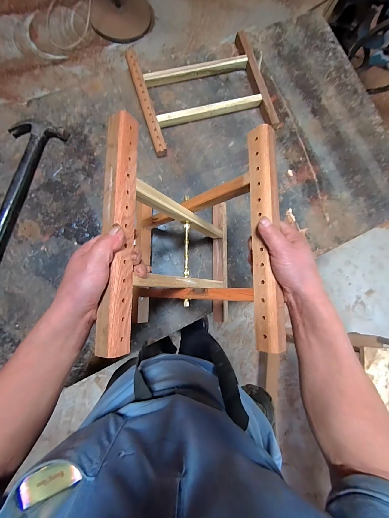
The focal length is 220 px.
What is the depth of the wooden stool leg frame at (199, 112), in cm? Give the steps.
Edge pixels: (139, 104), (261, 74)
Physical size ≈ 37.9 cm
Apparent size = √((261 - 139)² + (104 - 74)²) = 126 px
Depth = focal length · physical size / apparent size = 220 · 37.9 / 126 = 66.2 cm
